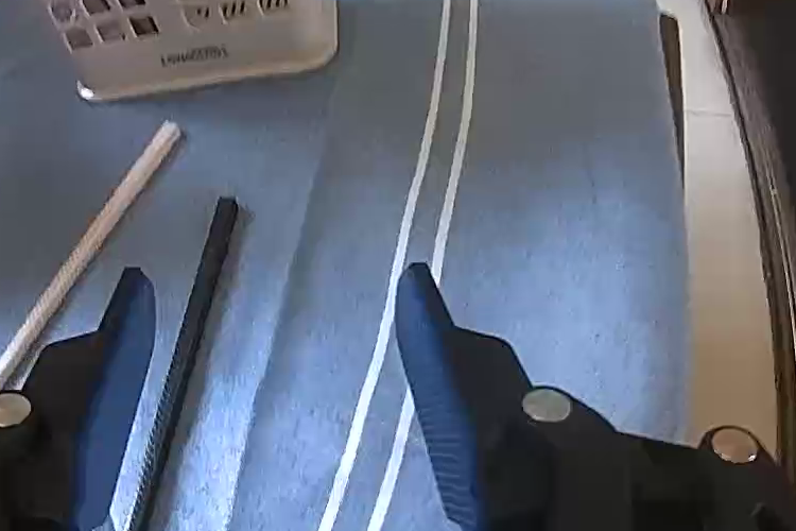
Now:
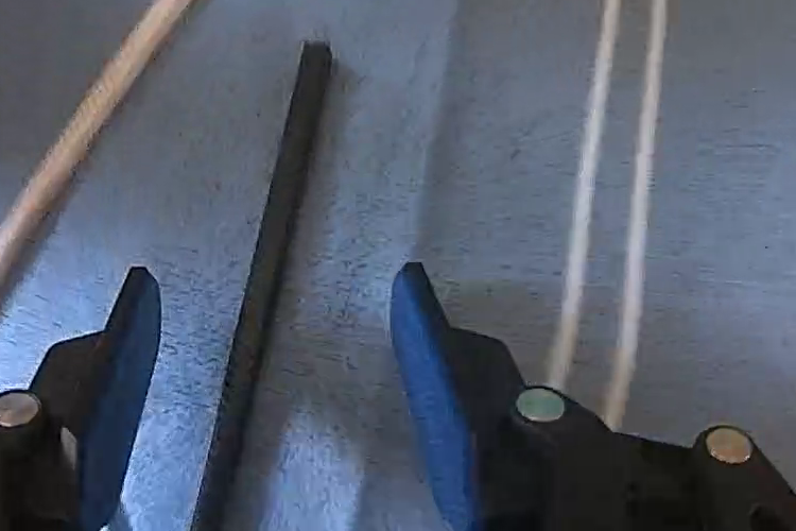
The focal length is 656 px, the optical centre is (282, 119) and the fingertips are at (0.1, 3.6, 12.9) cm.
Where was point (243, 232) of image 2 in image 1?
[176, 317]
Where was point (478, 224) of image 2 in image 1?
[324, 303]
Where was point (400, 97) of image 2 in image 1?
[278, 227]
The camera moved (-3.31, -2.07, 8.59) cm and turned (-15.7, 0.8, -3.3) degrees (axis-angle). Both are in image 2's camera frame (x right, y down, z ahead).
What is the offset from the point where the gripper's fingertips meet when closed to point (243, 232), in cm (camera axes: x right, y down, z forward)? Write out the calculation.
Same point in image 1: (176, 317)
Lens distortion: too large to triangulate
Depth: about 14.3 cm
Right of the camera = (x - centre x) * depth / focal length = (243 - 282) * 14.3 / 656 = -0.9 cm
Down from the camera = (y - centre y) * depth / focal length = (232 - 119) * 14.3 / 656 = 2.5 cm
From the fingertips = (right, down, depth) - fingertips = (-0.9, 2.5, 14.3) - (0.1, 3.6, 12.9) = (-1.0, -1.1, 1.4) cm
Between the fingers? no
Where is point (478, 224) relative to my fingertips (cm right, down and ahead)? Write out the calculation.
Same point in image 1: (324, 303)
Lens distortion: small
With the camera's turn undone = (324, 303) rotated by (15.7, -0.8, 3.3) degrees = (308, 120)
Parallax in x = 308 - 478 = -170 px
Pixels from centre = 308 - 282 = 26 px
Depth = (focal length * move right - pixels from centre * move ahead) / parallax = (656 * (-3.31) - 26 * 8.59) / (-170) = (-2171.36 - 223.34) / (-170) = -2394.7 / (-170) = 14.1 cm
Right of the camera: about 4.4 cm
Down from the camera: about 2.3 cm
From the fingertips = (right, down, depth) - fingertips = (4.4, 2.3, 14.1) - (0.1, 3.6, 12.9) = (4.3, -1.3, 1.2) cm
Between the fingers? maybe
